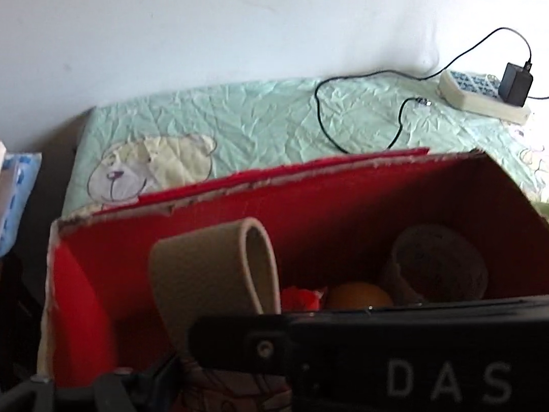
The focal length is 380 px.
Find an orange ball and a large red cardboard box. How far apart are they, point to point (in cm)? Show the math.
Orange ball: at (353, 294), depth ≈ 24.8 cm
Large red cardboard box: at (333, 218), depth ≈ 24.9 cm
Gap across the image ≈ 5.2 cm
Depth gap = 24.9 − 24.8 = 0.1 cm
Distance = √(gap across the image² + depth gap²) = √(5.2² + 0.1²) = 5.2 cm
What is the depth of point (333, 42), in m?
0.517
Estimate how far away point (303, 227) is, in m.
0.247
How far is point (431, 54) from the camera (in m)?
0.550
